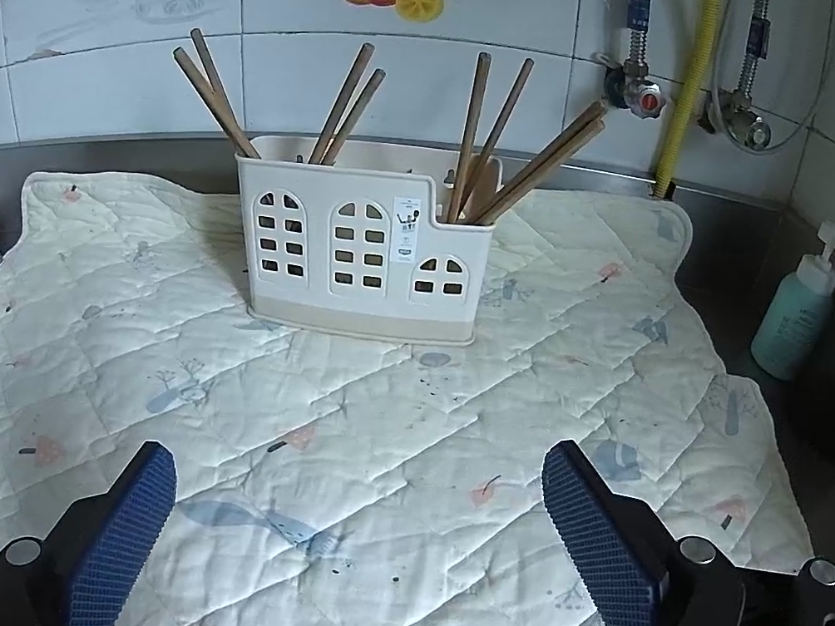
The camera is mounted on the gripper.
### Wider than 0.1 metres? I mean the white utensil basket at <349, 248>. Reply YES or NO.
YES

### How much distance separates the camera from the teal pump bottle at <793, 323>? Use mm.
About 355 millimetres from the camera.

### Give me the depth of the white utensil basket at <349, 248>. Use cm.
Roughly 37.7 centimetres from the viewpoint.

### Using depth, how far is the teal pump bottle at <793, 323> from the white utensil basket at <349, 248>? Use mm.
It comes to 428 millimetres.

